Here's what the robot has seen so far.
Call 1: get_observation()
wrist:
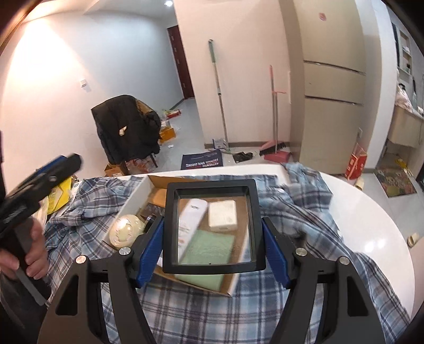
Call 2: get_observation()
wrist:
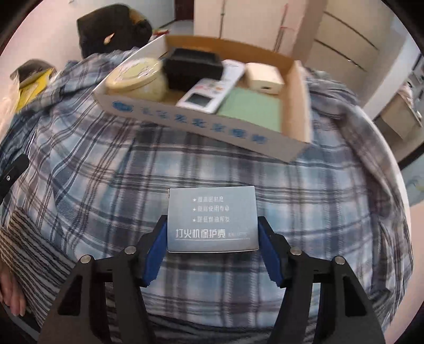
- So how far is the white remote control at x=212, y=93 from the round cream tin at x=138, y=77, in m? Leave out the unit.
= 0.08
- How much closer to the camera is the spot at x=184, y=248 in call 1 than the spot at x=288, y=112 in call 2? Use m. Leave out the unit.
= 0.08
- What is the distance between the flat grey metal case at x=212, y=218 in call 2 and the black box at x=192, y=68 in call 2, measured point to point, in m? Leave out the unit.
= 0.15
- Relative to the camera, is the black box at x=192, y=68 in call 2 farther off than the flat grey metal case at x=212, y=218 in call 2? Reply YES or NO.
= YES
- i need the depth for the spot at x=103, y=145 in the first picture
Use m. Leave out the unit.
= 1.32
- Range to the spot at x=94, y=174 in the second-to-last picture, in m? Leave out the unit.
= 1.64
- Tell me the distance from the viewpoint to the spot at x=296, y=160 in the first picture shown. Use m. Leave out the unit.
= 1.29
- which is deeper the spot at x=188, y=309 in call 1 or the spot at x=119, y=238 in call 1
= spot at x=119, y=238 in call 1
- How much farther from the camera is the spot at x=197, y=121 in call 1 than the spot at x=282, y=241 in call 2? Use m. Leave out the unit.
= 2.53
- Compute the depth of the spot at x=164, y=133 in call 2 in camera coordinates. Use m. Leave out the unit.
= 0.16
